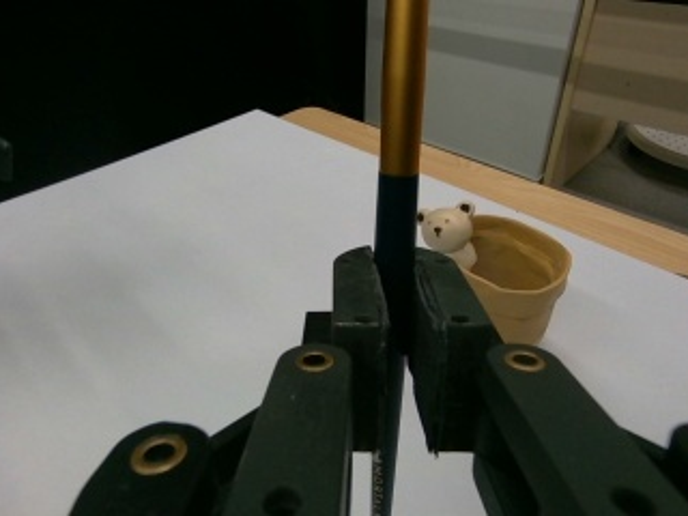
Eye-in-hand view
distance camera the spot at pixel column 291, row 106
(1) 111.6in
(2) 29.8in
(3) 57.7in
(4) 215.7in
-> (3) 57.7in
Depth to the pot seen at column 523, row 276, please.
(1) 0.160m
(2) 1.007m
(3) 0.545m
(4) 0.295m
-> (4) 0.295m
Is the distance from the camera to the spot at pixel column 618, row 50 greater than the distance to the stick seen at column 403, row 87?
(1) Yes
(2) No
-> (1) Yes
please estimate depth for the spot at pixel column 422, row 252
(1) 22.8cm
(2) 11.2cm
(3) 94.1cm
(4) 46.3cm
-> (2) 11.2cm
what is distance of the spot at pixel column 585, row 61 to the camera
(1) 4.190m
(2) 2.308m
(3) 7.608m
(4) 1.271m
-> (4) 1.271m
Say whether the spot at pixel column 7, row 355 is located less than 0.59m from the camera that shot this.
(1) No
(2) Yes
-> (2) Yes
